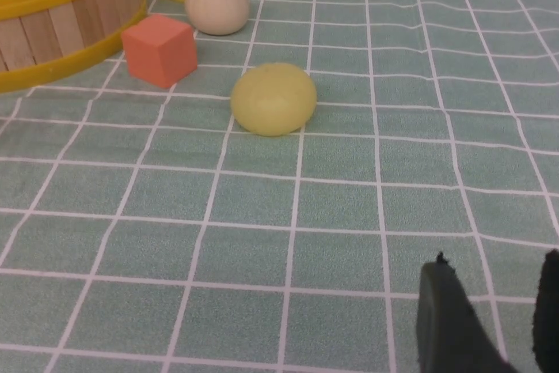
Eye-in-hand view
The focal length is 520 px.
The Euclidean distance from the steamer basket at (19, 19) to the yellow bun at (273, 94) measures 0.173 m.
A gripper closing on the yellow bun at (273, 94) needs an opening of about 0.051 m.
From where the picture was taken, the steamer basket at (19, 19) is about 0.332 m away.
